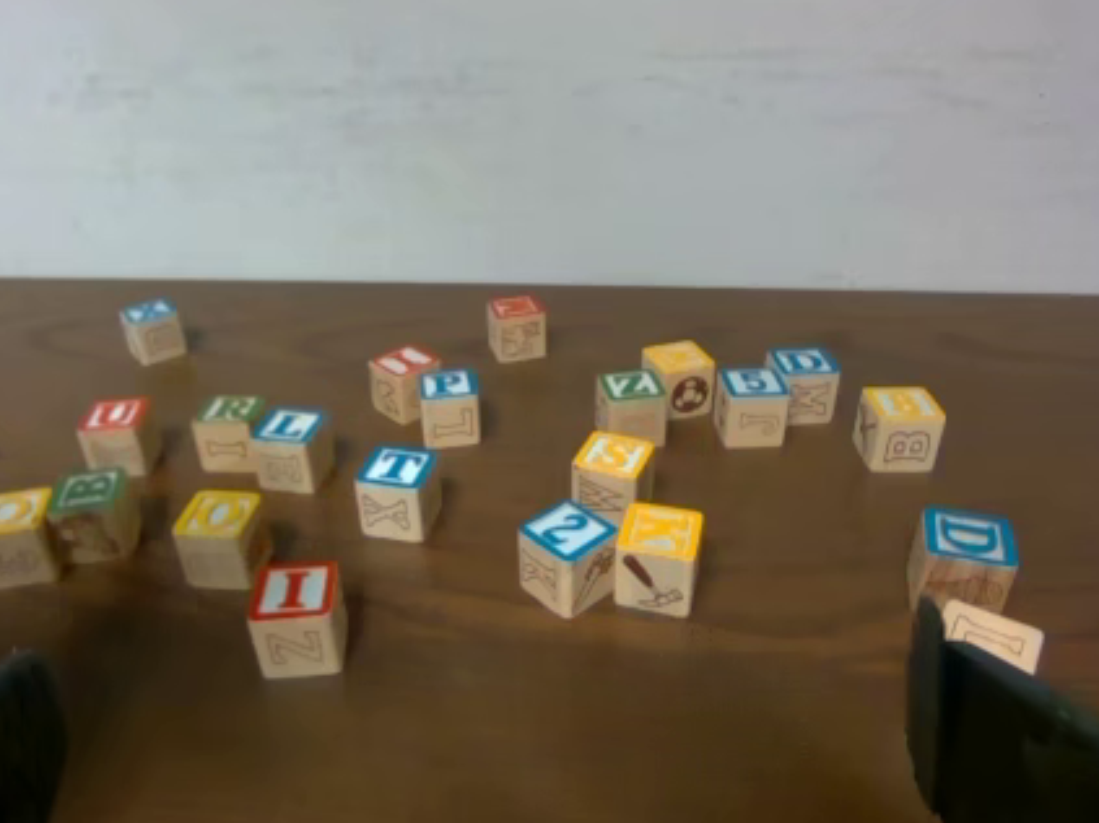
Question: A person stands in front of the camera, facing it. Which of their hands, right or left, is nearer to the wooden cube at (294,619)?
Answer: right

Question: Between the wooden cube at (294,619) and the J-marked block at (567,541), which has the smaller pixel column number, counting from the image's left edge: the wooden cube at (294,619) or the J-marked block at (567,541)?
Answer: the wooden cube

